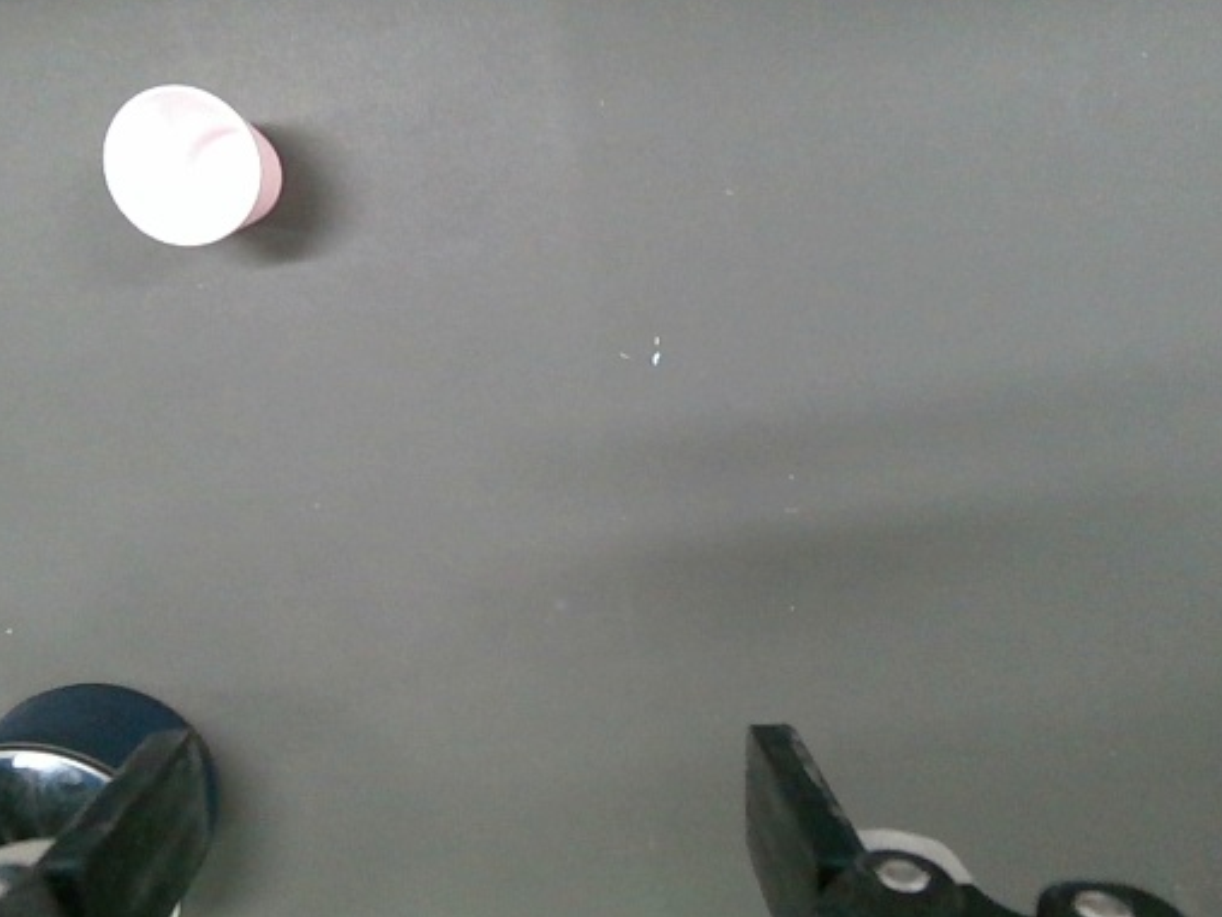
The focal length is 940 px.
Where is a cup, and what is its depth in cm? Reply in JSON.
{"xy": [188, 172], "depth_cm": 45.6}
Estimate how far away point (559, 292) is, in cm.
54.7
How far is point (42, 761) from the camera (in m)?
0.53
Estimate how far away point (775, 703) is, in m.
0.61
